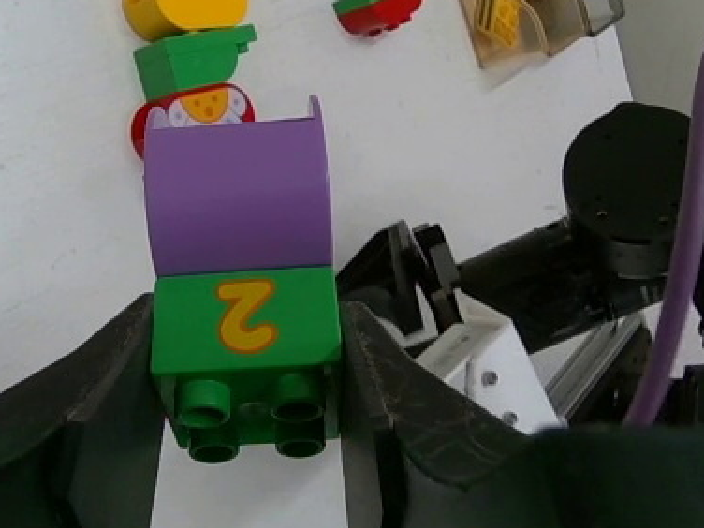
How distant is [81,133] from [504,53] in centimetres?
39.6

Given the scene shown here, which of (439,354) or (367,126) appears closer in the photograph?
(439,354)

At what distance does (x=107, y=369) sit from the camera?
0.10m

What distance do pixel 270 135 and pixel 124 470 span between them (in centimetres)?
6.1

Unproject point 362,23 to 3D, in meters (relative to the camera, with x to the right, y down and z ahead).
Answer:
(0.007, -0.166, 0.504)

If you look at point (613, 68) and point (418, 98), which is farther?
point (613, 68)

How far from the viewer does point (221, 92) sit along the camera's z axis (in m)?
0.40

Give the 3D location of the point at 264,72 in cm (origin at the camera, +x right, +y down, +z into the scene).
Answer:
(-5.5, -12.2, 46.0)

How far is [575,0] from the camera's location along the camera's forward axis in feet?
2.09

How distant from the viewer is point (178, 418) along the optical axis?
121 millimetres

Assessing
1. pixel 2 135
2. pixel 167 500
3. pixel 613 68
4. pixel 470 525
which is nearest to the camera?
pixel 470 525

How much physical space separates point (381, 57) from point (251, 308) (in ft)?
1.47

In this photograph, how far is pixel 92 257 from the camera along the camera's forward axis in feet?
1.22

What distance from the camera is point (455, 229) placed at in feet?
1.99

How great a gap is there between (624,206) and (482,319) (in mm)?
72

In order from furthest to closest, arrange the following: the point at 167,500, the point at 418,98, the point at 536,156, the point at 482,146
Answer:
the point at 536,156 → the point at 482,146 → the point at 418,98 → the point at 167,500

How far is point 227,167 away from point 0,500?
7.7 cm

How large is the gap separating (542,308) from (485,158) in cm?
30.1

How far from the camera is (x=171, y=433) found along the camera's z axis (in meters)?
0.41

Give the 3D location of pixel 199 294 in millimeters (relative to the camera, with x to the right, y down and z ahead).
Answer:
(-26, 5, 126)

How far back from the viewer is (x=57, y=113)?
359 millimetres

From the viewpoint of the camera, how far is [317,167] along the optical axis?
0.13m

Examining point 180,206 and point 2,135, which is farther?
point 2,135
